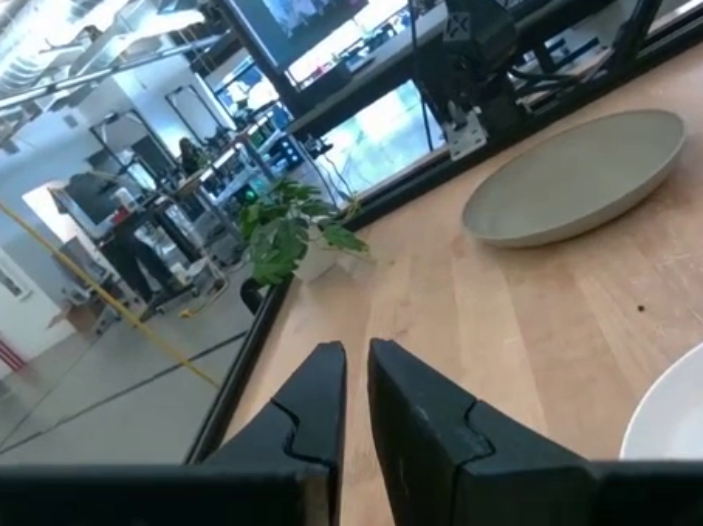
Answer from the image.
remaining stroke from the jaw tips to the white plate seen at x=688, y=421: 91 millimetres
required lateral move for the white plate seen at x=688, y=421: Right
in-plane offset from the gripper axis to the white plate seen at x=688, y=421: Right 164 millimetres, then down 88 millimetres
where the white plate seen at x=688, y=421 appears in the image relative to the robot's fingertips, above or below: Below
